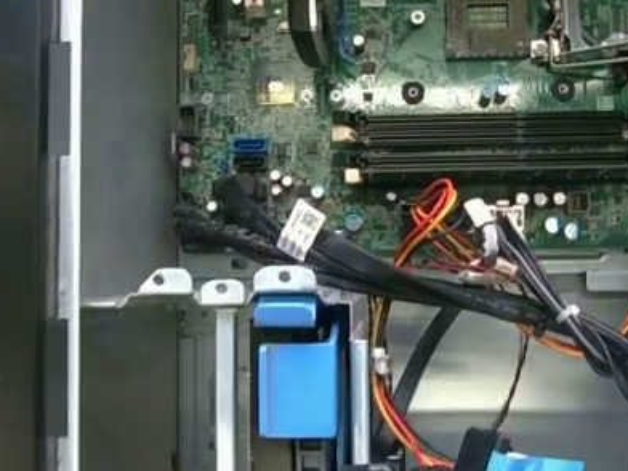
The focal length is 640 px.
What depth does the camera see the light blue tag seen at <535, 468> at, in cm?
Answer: 16.9
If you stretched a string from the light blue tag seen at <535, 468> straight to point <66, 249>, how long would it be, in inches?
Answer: 5.6
